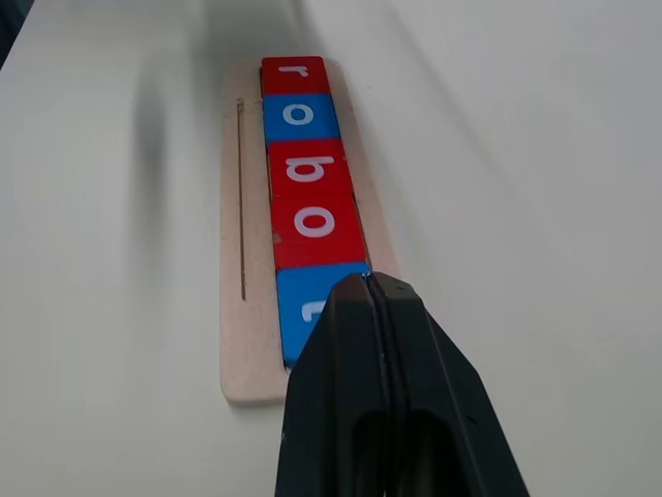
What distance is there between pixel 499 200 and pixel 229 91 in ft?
0.456

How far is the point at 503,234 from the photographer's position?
168 millimetres

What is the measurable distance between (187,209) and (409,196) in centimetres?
9.3

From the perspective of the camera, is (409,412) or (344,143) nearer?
(409,412)

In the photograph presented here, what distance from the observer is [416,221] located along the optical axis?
0.559 feet

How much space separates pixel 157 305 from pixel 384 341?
0.335 feet

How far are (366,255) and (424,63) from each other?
0.146 metres

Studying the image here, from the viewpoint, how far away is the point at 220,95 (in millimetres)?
208

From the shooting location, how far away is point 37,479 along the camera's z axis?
114 mm

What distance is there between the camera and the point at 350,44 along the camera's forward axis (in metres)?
0.241

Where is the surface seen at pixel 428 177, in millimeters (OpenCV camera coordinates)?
(46, -32, 184)

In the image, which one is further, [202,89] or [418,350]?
[202,89]

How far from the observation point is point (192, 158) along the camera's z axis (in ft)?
0.599

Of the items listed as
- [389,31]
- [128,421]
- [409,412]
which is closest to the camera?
[409,412]

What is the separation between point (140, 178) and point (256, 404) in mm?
110

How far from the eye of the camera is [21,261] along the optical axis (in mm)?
151

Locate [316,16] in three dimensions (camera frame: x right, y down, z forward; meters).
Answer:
(-0.007, -0.148, 0.256)

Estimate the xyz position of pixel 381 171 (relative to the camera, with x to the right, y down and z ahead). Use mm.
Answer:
(24, -35, 185)

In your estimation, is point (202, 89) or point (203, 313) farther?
point (202, 89)

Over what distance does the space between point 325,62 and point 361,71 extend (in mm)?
21

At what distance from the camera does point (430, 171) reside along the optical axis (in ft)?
0.612

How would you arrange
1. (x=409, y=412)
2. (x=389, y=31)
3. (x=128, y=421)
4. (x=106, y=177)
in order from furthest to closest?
(x=389, y=31) → (x=106, y=177) → (x=128, y=421) → (x=409, y=412)

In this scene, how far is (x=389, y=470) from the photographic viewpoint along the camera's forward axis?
60mm
